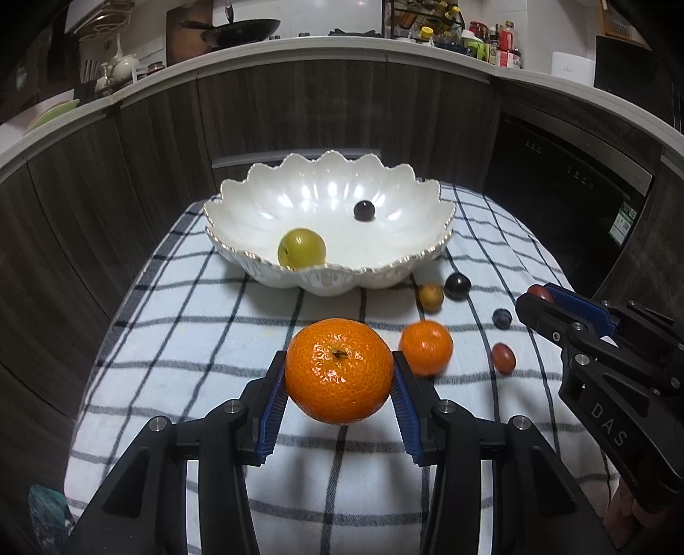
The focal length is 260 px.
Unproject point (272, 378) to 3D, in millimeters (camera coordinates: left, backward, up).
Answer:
(25, -94, -33)

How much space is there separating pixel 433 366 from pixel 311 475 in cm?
11.6

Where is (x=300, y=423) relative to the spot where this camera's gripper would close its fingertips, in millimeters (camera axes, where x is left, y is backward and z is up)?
(27, -39, -61)

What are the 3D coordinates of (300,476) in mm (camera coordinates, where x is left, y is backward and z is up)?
(25, -141, -123)

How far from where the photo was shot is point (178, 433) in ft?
0.207

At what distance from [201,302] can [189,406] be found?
4.51 inches

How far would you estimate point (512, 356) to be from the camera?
0.187 m

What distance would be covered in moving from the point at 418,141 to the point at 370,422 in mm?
863

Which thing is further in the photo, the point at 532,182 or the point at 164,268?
the point at 532,182

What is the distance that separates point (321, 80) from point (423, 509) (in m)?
0.912

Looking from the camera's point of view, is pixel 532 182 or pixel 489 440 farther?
pixel 532 182

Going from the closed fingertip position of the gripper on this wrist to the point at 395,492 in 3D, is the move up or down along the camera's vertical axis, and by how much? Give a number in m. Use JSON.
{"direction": "down", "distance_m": 0.098}

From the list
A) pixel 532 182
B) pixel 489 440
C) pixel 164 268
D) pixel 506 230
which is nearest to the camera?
pixel 489 440

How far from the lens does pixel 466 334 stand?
22.4cm

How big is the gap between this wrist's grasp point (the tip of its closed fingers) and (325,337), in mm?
36

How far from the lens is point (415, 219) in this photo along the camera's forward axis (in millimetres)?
318

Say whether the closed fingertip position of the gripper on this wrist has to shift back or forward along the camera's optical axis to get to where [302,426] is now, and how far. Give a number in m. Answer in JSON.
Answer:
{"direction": "forward", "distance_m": 0.038}

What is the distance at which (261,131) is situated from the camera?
2.319ft

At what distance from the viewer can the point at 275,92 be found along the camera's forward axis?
24.19 inches

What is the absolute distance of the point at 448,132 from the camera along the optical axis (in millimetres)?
714

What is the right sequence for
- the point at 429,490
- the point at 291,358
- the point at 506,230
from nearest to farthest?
1. the point at 291,358
2. the point at 429,490
3. the point at 506,230

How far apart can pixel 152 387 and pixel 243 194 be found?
26.1cm

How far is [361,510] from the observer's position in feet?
0.405

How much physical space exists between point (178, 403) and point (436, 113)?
944 mm

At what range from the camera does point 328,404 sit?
0.087 metres

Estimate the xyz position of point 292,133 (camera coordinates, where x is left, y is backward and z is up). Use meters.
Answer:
(0.148, -0.724, 0.503)
